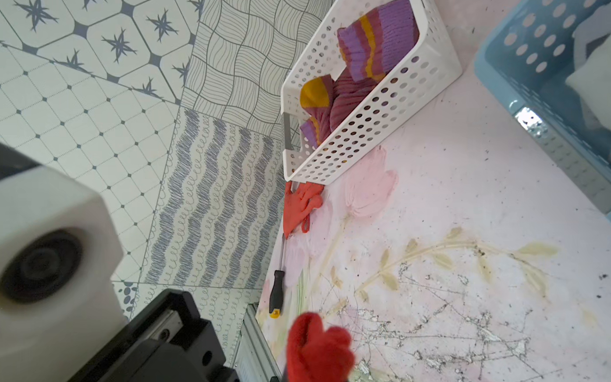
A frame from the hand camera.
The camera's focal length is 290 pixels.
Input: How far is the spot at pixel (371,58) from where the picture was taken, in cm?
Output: Estimated at 39.7 centimetres.
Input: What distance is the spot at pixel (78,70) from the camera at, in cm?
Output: It's 49.8 centimetres away.
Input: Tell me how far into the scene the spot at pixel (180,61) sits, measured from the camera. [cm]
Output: It's about 56.1 centimetres away.
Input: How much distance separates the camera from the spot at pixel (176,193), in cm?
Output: Depth: 60.6 centimetres.
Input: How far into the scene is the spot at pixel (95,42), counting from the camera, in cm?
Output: 50.0 centimetres, roughly.
